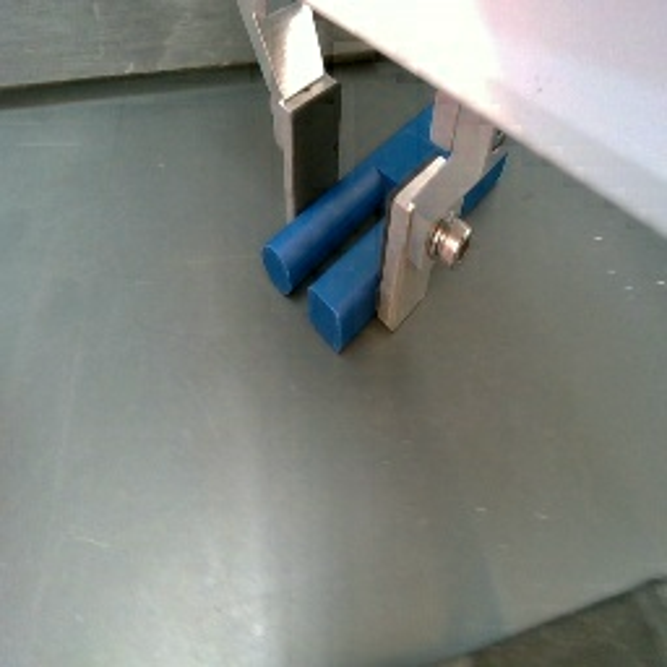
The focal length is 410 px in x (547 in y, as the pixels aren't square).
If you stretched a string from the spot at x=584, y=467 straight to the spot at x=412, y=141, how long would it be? Approximately 109 mm.
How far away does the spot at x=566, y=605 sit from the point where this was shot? Maybe 100 mm.
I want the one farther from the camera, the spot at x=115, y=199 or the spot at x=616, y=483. The farther one is the spot at x=115, y=199.
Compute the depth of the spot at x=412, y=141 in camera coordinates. Roughly 167 mm from the viewpoint.
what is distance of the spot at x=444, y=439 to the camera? Roughly 121 mm.
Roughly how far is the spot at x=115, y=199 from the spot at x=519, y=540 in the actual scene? Roughly 174 mm.
